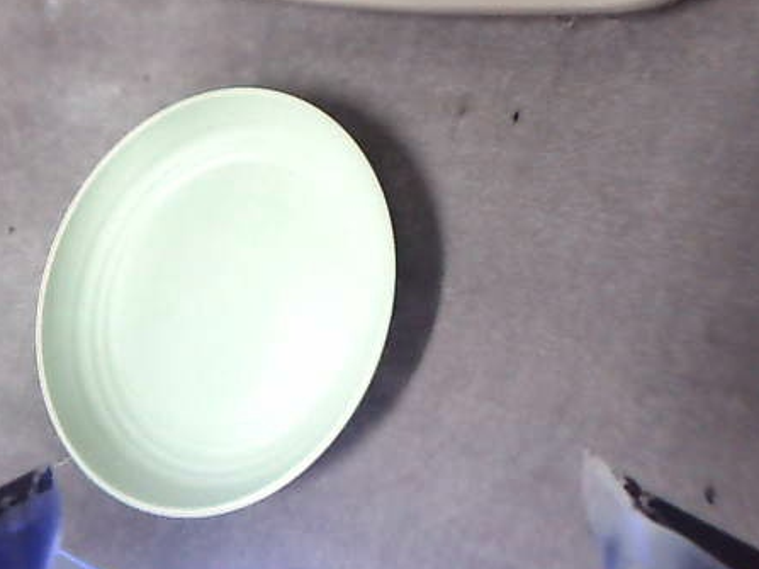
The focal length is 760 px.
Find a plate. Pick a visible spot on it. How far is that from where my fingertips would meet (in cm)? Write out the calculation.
Where the fingertips would meet: at (328, 488), depth ≈ 13.4 cm
Plate: at (219, 284), depth ≈ 36.5 cm
Ahead = object depth - fingertip depth = 36.5 - 13.4 = 23.1 cm
Right of the fingertips ≈ -5.2 cm
Down from the fingertips ≈ -5.3 cm
Distance = sqrt(ahead^2 + right^2 + down^2) = sqrt(23.1^2 + (-5.2)^2 + (-5.3)^2) = 24.3 cm
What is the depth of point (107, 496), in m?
0.383
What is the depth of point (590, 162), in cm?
29.9
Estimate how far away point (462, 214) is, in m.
0.319
